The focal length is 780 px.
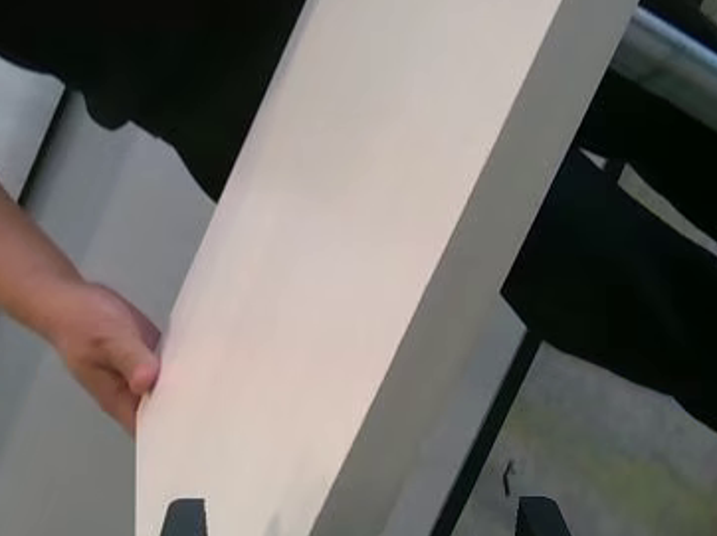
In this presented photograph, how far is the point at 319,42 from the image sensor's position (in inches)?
15.89

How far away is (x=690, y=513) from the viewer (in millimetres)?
1045

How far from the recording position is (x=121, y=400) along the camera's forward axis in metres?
0.484

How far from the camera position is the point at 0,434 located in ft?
4.247

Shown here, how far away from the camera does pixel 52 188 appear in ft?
4.170

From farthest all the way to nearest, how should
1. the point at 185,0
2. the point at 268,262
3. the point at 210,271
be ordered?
1. the point at 185,0
2. the point at 210,271
3. the point at 268,262

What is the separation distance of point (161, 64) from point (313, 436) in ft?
1.544

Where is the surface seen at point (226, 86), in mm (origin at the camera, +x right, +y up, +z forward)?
(-102, 139, 602)

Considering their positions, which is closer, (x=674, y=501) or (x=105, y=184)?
(x=674, y=501)

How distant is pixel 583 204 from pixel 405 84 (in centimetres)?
47.6

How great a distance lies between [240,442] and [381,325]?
89 millimetres

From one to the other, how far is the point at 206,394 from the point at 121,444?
3.725 feet

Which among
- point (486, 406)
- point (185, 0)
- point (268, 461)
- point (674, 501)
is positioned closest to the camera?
point (268, 461)

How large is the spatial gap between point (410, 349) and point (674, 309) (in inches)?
24.01

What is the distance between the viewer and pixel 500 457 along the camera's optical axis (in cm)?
150.1

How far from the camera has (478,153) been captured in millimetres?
168

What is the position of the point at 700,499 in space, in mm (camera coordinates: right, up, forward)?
(456, -311, 1042)

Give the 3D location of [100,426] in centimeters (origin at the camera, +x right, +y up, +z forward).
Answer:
(-46.1, -28.2, 134.4)

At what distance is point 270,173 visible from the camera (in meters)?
0.381

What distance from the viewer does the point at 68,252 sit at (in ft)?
4.239

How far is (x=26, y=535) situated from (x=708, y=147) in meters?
1.236

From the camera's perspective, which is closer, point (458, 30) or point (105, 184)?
point (458, 30)

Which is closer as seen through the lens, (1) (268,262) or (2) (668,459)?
(1) (268,262)
